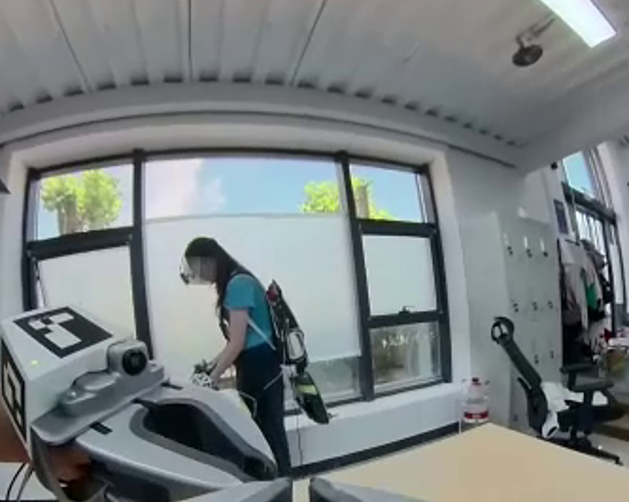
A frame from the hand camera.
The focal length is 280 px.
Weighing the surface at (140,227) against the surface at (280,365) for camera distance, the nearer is the surface at (280,365).
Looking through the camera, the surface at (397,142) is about 8.2 ft away.
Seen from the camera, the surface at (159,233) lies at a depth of 6.6 ft.
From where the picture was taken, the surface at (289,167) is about 8.2 ft away.
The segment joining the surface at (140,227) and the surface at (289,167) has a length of 4.2 ft.
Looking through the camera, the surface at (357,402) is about 6.8 ft away.
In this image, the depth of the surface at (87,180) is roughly 6.4 ft.
